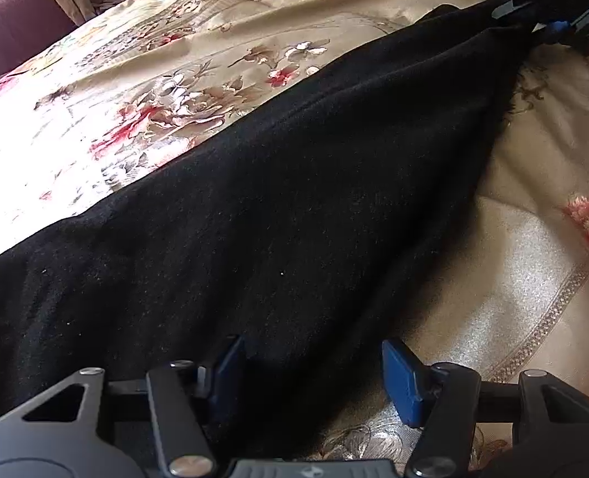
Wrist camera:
Estimate the true distance between the spot at x=360, y=20 and the spot at x=41, y=128. I need it in cm. Leave out the unit.
44.4
Quick one: depth of the spot at x=193, y=449 (cm)? Leave out the unit.
6.4
Say the depth of the spot at x=98, y=350. I need it in cm. Leave out the unit.
17.6
What's the depth to the spot at x=41, y=128 (cm)? Leave out the unit.
48.7
